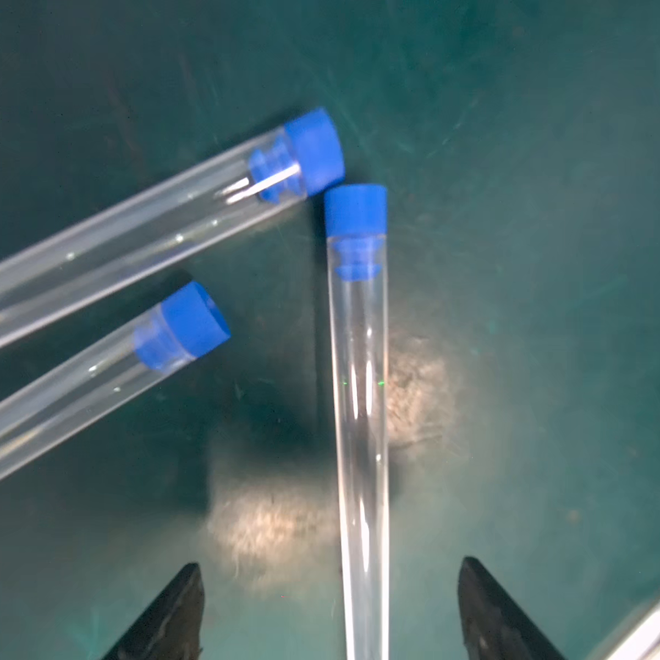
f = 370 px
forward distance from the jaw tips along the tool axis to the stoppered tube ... 3.0 centimeters
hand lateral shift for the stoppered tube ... right 0.9 centimeters
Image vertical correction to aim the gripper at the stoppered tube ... up
